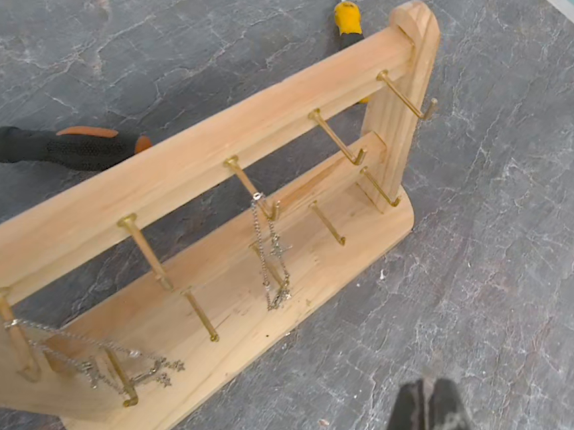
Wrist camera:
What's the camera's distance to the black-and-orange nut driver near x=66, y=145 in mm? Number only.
373
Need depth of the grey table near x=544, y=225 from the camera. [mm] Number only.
357
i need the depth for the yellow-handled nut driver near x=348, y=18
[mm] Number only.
431
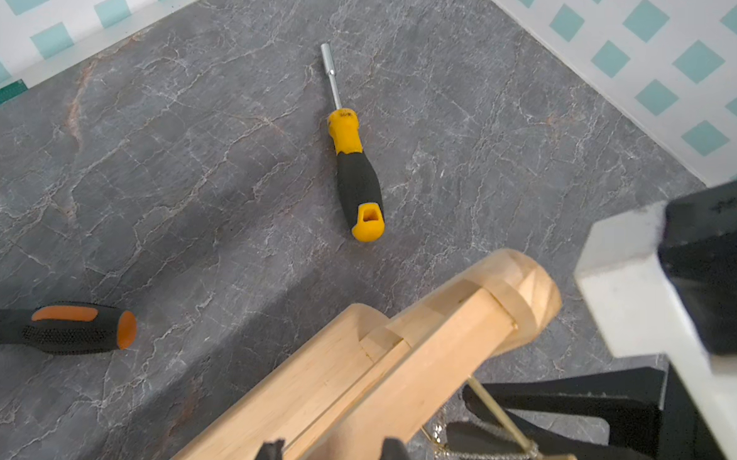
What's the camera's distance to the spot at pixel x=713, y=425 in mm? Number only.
118
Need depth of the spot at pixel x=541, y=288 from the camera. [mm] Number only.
128
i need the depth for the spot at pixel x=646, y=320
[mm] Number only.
115
